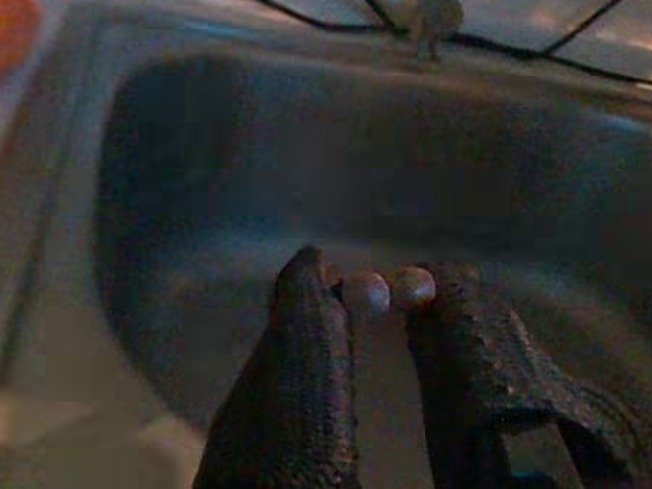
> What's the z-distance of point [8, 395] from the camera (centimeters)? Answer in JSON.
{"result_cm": 12.4}
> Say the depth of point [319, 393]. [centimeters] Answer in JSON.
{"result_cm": 6.7}
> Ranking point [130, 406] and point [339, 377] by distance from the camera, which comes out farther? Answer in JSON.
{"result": "point [130, 406]"}
